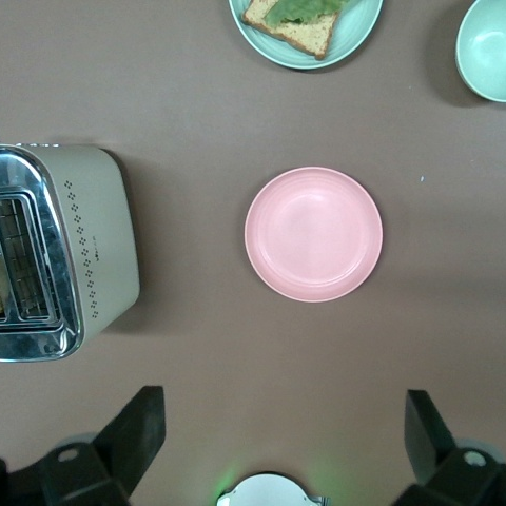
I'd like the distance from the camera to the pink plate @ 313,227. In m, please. Approximately 0.609 m.
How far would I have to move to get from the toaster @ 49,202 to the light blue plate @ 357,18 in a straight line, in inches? Approximately 17.2 in.
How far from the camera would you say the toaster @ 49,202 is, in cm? Approximately 43.3 cm.
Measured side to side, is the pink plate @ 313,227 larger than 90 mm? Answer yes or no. Yes.
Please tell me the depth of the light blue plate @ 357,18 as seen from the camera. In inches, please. Approximately 20.9 in.
